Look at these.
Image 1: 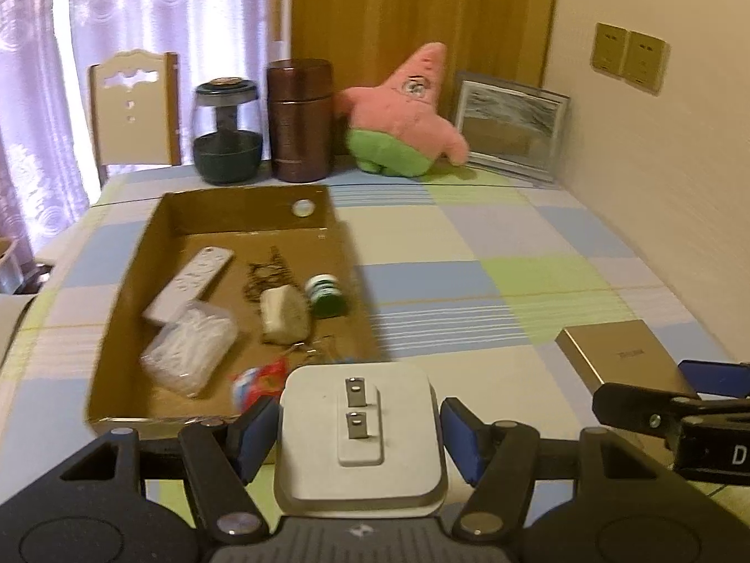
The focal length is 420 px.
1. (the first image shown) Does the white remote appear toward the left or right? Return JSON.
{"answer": "left"}
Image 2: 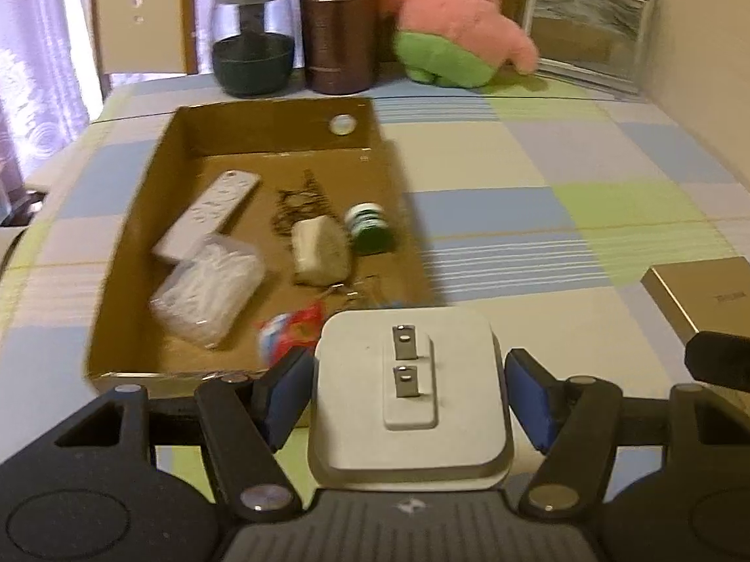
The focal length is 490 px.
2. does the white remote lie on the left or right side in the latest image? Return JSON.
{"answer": "left"}
